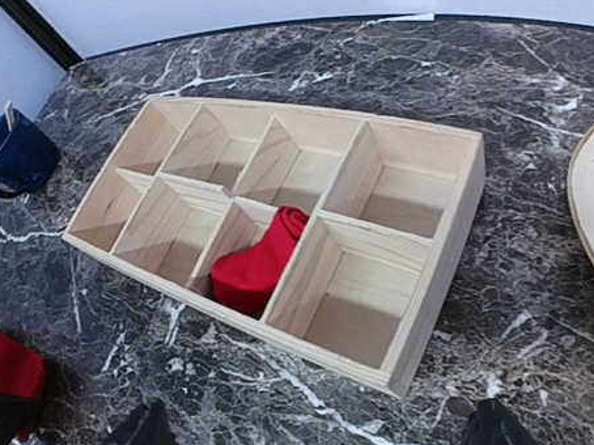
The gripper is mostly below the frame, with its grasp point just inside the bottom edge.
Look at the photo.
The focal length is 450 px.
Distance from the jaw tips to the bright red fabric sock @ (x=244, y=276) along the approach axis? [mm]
Approx. 187 mm.
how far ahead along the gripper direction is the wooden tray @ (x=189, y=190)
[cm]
25.9 cm in the pointing direction.
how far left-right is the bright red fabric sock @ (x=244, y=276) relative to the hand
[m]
0.049 m left, more or less.
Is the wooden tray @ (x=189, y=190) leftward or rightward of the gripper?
Left, as far as I can tell.
